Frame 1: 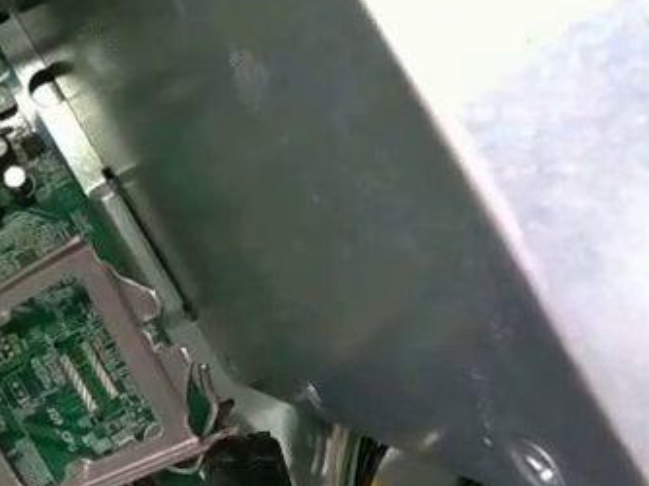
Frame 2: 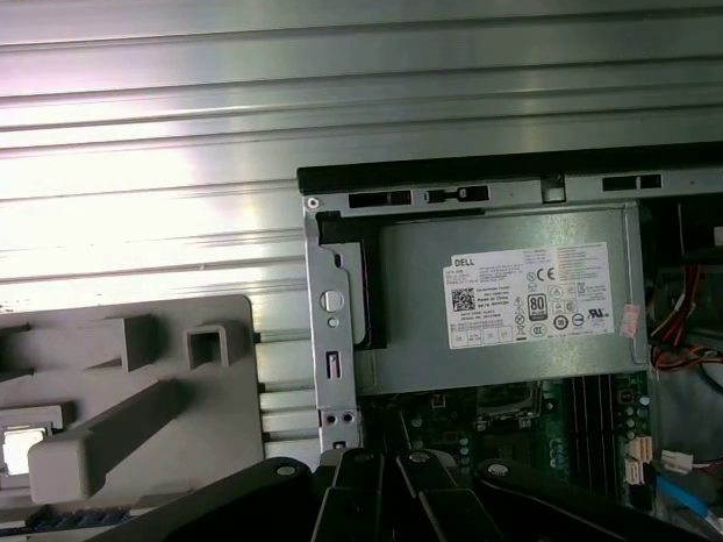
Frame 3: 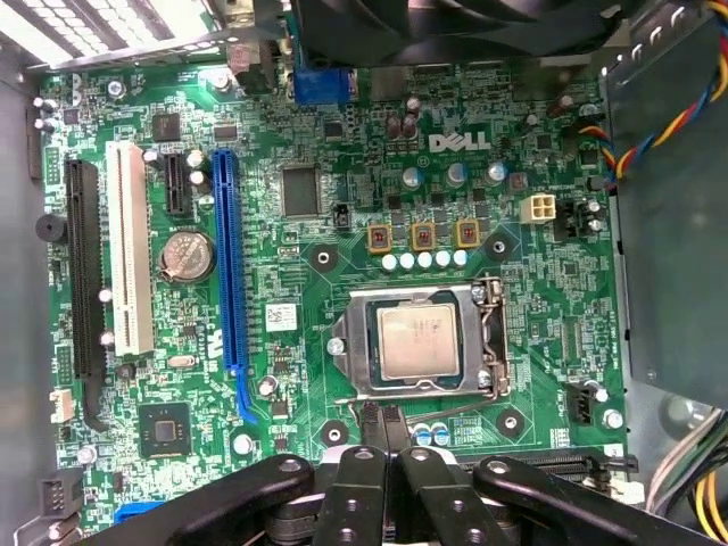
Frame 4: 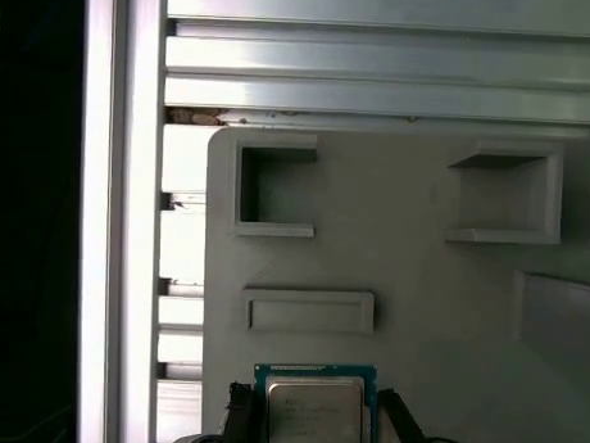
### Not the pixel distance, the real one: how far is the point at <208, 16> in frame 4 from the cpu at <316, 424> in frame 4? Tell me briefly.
Somewhere around 18.5 centimetres.

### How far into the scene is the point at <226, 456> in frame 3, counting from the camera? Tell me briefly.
Close to 19.2 centimetres.

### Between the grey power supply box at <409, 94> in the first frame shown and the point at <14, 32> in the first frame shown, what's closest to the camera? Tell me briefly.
Closer: the grey power supply box at <409, 94> in the first frame shown

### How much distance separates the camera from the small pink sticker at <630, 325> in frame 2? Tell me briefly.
Roughly 21.3 centimetres.

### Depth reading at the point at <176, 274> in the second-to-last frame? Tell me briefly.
18.8 centimetres.

